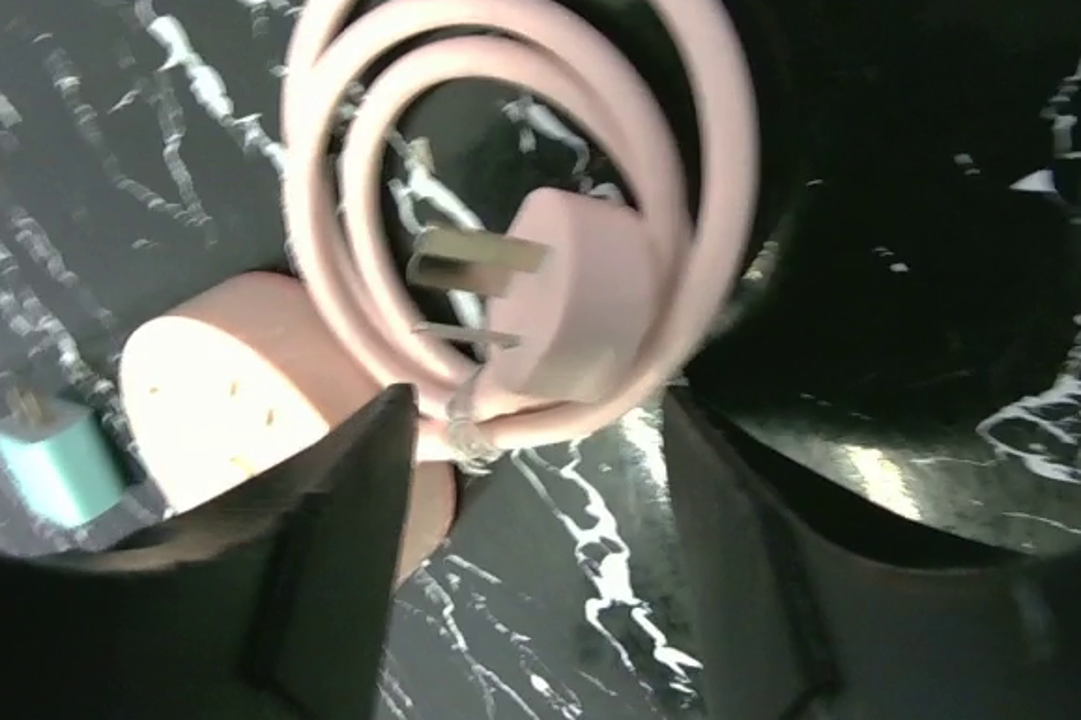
longest side of the teal plug ... 62 mm
lens-to-teal plug distance ... 288 mm
